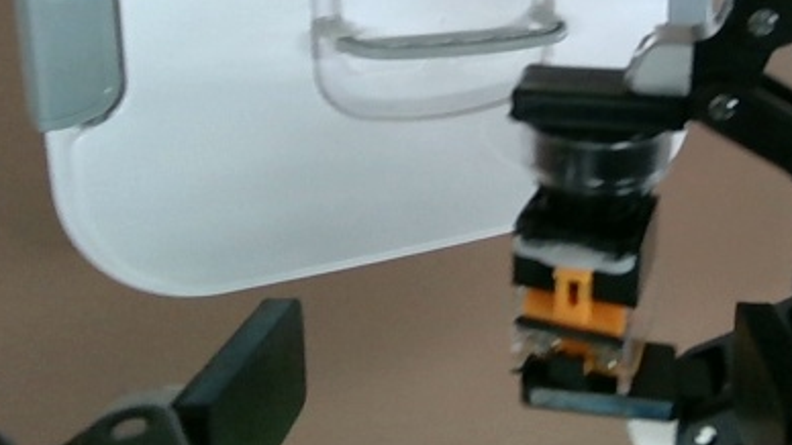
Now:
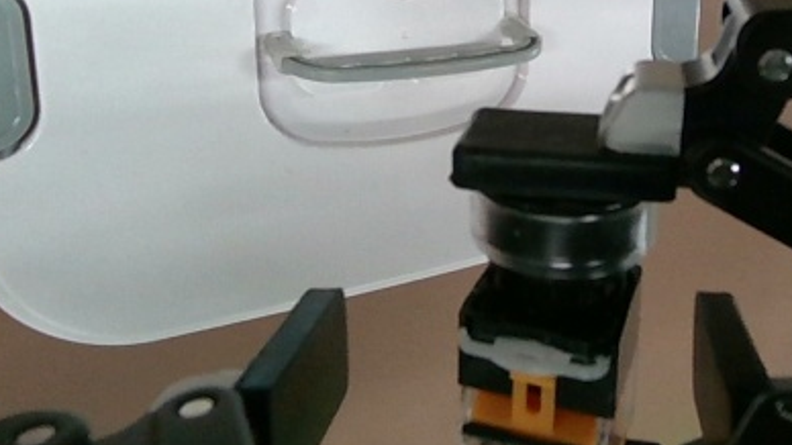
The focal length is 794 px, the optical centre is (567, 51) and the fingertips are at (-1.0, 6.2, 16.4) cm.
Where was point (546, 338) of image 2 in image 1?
[584, 240]
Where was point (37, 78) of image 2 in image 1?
[124, 54]
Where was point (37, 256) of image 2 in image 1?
[125, 214]
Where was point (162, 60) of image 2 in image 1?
[230, 40]
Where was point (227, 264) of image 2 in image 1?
[289, 224]
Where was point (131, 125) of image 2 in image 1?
[204, 98]
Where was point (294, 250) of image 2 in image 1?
[348, 213]
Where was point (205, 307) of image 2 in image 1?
[271, 263]
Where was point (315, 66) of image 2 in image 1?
[365, 45]
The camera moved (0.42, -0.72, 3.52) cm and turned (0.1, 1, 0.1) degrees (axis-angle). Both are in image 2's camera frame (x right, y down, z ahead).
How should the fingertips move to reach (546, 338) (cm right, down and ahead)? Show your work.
In image 1: (584, 240)
Lens distortion: small
Corrected for the turn = (584, 240) rotated by (-0.1, -1, -0.1) degrees = (570, 241)
Shift in y = 241 − 338 = -97 px
Pixels from centre = 241 − 51 = 190 px
Depth = (focal length × move down − pixels from centre × move ahead) ÷ shift = (794 × (-0.72) − 190 × 3.52) ÷ (-97) = (-571.68 − 668.8) ÷ (-97) = -1240.48 ÷ (-97) = 12.8 cm
Right of the camera = (x − centre x) × depth ÷ focal length = (546 − 567) × 12.8 ÷ 794 = -0.3 cm
Down from the camera = (y − centre y) × depth ÷ focal length = (338 − 51) × 12.8 ÷ 794 = 4.6 cm
Offset = (right, down, depth) − fingertips = (-0.3, 4.6, 12.8) − (-1.0, 6.2, 16.4) = (0.7, -1.6, -3.6) cm
Would closing now pinch that exact spot? no
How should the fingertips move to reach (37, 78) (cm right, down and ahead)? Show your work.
In image 1: (124, 54)
Lens distortion: small
Corrected for the turn = (124, 54) rotated by (-0.1, -1, -0.1) degrees = (106, 56)
Shift in x = 106 − 37 = 69 px
Pixels from centre = 106 − 567 = -461 px
Depth = (focal length × move right − pixels from centre × move ahead) ÷ shift = (794 × 0.42 − (-461) × 3.52) ÷ 69 = (333.48 − (-1622.72)) ÷ 69 = 1956.2 ÷ 69 = 28.4 cm
Right of the camera ≈ -19.2 cm
Down from the camera ≈ 1.0 cm
Offset = (right, down, depth) − fingertips = (-19.2, 1.0, 28.4) − (-1.0, 6.2, 16.4) = (-18.2, -5.2, 12.0) cm
Would closing now pinch that exact spot? no
